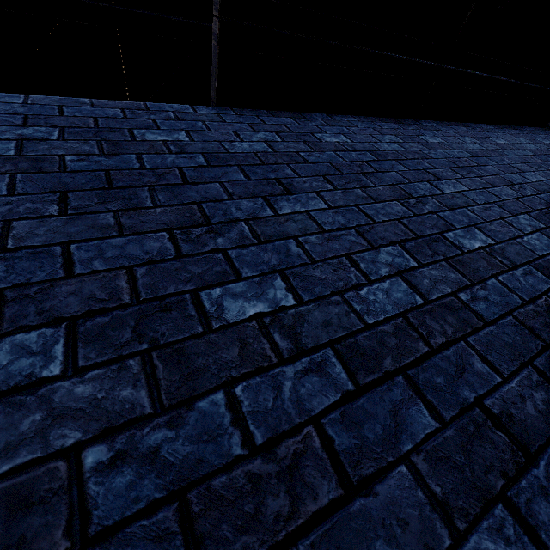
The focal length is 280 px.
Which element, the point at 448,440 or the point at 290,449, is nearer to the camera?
the point at 290,449

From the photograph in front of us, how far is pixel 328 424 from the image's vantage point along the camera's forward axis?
2.57 ft

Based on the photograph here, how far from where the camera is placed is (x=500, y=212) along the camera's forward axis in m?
2.09

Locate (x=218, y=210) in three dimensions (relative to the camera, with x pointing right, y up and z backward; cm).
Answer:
(-29, 33, -140)

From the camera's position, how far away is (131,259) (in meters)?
1.07

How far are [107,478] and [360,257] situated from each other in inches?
47.9

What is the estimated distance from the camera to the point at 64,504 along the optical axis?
571 millimetres

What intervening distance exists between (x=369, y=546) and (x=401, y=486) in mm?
159

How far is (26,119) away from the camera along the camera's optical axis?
1674mm

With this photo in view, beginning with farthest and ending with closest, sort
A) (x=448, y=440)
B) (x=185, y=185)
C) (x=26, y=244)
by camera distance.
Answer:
(x=185, y=185) > (x=26, y=244) > (x=448, y=440)

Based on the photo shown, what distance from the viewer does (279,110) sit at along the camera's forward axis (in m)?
2.91

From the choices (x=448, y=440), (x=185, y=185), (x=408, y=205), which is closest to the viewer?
(x=448, y=440)

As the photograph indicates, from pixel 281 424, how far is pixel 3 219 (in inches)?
51.0

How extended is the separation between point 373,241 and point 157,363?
3.91 feet

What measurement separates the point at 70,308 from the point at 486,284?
1.81 m

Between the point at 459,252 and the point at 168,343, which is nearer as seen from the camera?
the point at 168,343

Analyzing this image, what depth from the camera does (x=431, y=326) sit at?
1125 mm

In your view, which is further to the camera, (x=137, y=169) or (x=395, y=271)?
(x=137, y=169)

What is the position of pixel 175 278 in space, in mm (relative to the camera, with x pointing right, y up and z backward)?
(-376, -15, -1041)

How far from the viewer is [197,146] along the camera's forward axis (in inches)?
73.6

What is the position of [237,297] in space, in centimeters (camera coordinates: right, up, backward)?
(-14, -9, -104)

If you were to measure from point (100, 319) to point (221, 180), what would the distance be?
105 centimetres

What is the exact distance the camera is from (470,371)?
1007 mm
